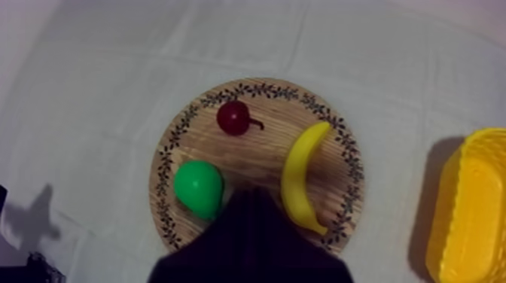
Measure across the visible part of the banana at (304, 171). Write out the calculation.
True span ≈ 12.5 cm
Opposite edges: (303, 227), (306, 130)
Span in the image = √((306 - 303)² + (227 - 130)²) = 97 px
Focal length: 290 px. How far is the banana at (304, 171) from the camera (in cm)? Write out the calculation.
Distance = focal length · true span / span in the image = 290 · 12.5 / 97 = 37.4 cm
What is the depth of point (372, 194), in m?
0.38
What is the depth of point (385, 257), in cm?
34.9
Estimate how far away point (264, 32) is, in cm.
46.6
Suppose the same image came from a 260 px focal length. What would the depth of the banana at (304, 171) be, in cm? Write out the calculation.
Distance = focal length · true span / span in the image = 260 · 12.5 / 97 = 33.5 cm
